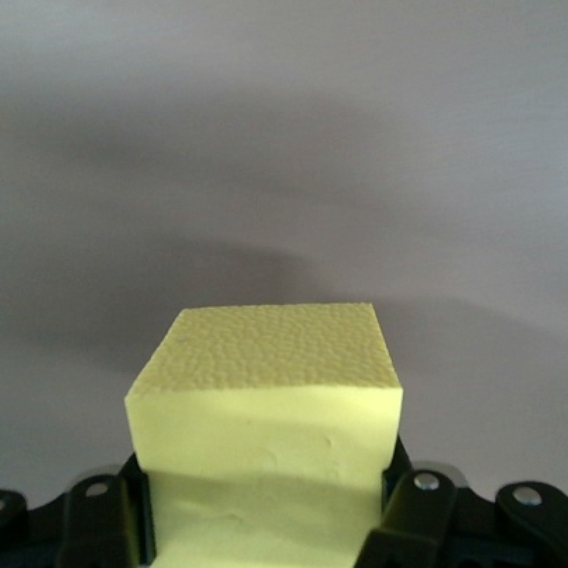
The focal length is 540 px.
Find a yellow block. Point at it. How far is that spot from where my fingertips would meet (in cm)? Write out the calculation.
Where the fingertips would meet: pixel (275, 431), depth ≈ 16.4 cm
Yellow block: pixel (266, 407), depth ≈ 11.8 cm
Ahead = object depth - fingertip depth = 11.8 - 16.4 = -4.6 cm
Right of the fingertips ≈ 0.1 cm
Down from the fingertips ≈ -2.2 cm
Straight-line distance = sqrt(ahead^2 + right^2 + down^2) = sqrt((-4.6)^2 + 0.1^2 + (-2.2)^2) = 5.1 cm
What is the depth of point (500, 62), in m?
0.211
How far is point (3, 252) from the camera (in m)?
0.251
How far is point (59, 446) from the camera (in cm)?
26.0
